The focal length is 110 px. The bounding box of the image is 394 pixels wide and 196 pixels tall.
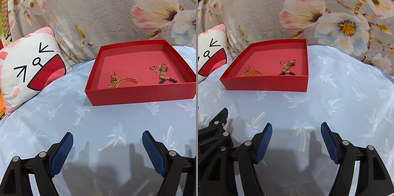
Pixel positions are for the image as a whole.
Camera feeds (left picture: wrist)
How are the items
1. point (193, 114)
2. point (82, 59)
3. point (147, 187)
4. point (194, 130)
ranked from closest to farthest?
point (147, 187) < point (194, 130) < point (193, 114) < point (82, 59)

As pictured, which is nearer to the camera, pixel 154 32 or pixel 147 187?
pixel 147 187

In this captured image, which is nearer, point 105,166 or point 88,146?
point 105,166

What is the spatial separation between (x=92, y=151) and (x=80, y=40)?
17.33 inches

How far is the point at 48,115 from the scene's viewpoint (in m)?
0.257

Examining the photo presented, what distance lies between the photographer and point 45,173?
0.049 metres

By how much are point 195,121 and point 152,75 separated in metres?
0.164

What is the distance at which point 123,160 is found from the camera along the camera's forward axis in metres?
0.124

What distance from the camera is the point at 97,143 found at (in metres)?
0.159

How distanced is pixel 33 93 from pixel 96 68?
27.9 centimetres

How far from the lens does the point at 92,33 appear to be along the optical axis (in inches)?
14.77

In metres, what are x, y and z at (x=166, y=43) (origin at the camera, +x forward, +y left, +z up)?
(0.276, -0.230, 0.196)

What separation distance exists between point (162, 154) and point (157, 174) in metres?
0.065

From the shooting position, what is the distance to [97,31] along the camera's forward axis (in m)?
0.365

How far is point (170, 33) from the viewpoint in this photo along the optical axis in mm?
263

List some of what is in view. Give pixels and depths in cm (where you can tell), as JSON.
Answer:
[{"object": "gold ring", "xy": [113, 75]}, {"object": "small ring", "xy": [152, 67]}, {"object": "shallow red box", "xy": [141, 96], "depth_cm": 19.0}, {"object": "gold link band", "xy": [162, 72]}, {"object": "gold chain bracelet", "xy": [119, 81]}, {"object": "dark bead bracelet", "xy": [168, 81]}]

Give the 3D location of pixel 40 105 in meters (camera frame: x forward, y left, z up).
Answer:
(0.311, 0.188, -0.023)

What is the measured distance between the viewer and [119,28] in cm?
33.3
